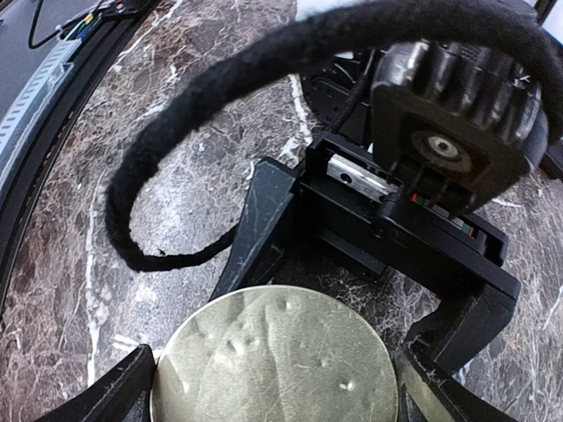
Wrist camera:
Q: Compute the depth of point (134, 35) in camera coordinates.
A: about 294 millimetres
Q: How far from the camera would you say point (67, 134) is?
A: about 231 millimetres
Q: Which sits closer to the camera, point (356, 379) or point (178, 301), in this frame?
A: point (356, 379)
